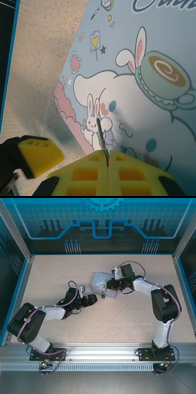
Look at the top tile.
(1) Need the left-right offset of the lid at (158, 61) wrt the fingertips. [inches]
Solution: Right: 1.0 inches
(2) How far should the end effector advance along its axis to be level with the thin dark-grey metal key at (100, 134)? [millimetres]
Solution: 13 millimetres
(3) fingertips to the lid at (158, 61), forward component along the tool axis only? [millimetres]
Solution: 14 millimetres
